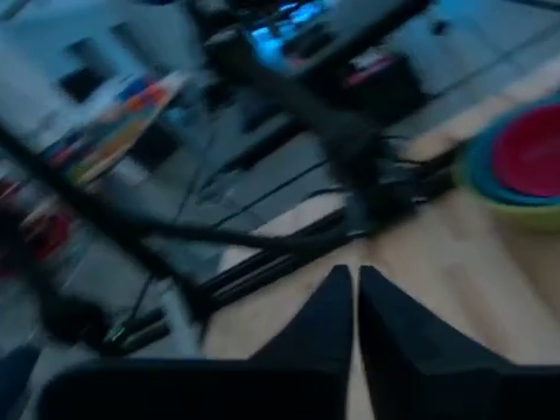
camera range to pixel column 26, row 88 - 369 centimeters.
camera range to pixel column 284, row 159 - 106 centimeters.
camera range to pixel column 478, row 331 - 36 centimeters.
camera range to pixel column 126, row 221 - 60 centimeters.
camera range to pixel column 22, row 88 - 368 centimeters.
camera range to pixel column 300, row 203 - 73 centimeters.
